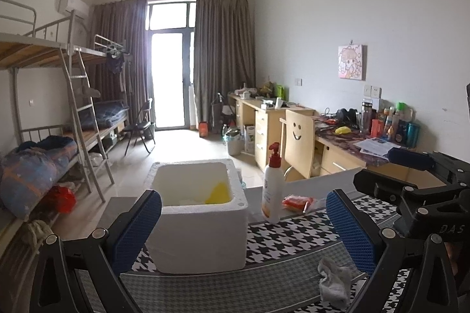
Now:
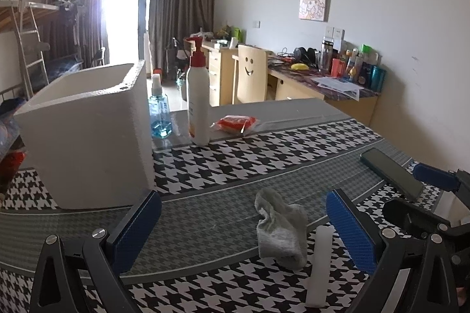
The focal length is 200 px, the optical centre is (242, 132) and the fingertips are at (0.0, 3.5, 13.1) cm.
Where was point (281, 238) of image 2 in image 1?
[336, 289]
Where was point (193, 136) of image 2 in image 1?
[268, 217]
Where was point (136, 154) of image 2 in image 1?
[241, 242]
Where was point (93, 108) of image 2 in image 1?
[220, 218]
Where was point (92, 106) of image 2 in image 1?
[219, 217]
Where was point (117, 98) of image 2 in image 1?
[238, 212]
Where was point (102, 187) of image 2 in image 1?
[206, 261]
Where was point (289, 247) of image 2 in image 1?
[340, 294]
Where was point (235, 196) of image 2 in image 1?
[303, 262]
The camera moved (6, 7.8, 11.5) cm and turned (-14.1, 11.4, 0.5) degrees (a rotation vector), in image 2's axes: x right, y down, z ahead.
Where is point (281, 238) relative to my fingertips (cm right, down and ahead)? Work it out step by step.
In image 1: (336, 289)
Lens distortion: too large to triangulate
Depth by eye ≈ 18.4 cm
Right of the camera ≈ 4.0 cm
Down from the camera ≈ 11.0 cm
From the fingertips = (right, down, depth) - fingertips = (4.0, 11.0, 18.4) - (0.0, 3.5, 13.1) = (4.0, 7.5, 5.3) cm
Between the fingers? no
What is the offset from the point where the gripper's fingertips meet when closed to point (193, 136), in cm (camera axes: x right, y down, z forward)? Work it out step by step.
In image 1: (268, 217)
Lens distortion: too large to triangulate
Depth by eye ≈ 36.0 cm
Right of the camera ≈ -9.0 cm
Down from the camera ≈ 0.7 cm
From the fingertips = (right, down, depth) - fingertips = (-9.0, 0.7, 36.0) - (0.0, 3.5, 13.1) = (-9.0, -2.8, 22.9) cm
Between the fingers? no
